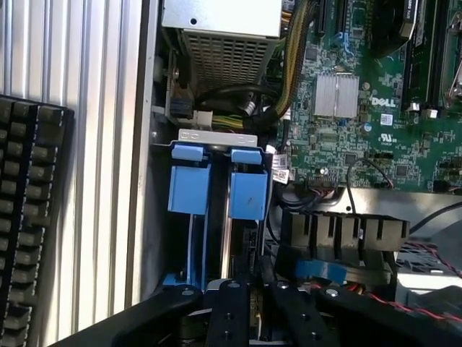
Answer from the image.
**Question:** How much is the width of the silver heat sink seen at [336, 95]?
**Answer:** Maybe 1.7 inches.

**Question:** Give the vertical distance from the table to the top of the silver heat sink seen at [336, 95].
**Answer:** Its top is 1.0 inches up.

